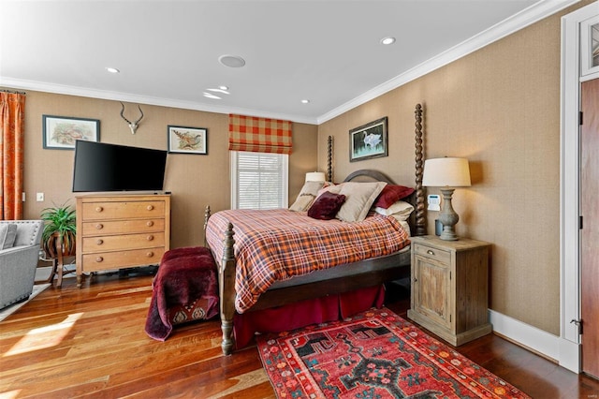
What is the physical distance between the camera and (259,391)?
153cm

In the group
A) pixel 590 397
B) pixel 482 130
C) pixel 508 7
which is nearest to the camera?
pixel 590 397

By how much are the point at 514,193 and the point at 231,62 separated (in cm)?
293

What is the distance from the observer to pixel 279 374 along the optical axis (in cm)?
166

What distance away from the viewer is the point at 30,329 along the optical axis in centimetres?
219

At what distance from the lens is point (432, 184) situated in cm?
225

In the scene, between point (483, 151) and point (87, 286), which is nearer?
point (483, 151)

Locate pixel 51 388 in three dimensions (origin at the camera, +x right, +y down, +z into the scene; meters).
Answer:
(-1.50, 1.14, 1.55)

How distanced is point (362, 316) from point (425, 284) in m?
0.65

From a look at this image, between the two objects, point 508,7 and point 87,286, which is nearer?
point 508,7

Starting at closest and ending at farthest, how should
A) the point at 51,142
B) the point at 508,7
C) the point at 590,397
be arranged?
the point at 590,397, the point at 508,7, the point at 51,142

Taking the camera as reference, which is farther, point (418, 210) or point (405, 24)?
point (418, 210)

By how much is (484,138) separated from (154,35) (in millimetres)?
3063

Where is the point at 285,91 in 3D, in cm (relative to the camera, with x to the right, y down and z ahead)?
(-19, -152, 359)

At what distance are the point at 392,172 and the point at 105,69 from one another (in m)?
3.65

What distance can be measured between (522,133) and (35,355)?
4.03m

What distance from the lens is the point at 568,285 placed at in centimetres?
173

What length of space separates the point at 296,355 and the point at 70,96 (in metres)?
4.37

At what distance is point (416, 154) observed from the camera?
2840mm

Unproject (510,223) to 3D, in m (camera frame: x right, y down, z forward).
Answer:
(1.73, 0.20, 2.10)

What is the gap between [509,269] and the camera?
211cm

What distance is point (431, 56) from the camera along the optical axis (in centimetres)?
264

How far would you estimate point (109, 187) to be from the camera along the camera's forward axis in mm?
3465
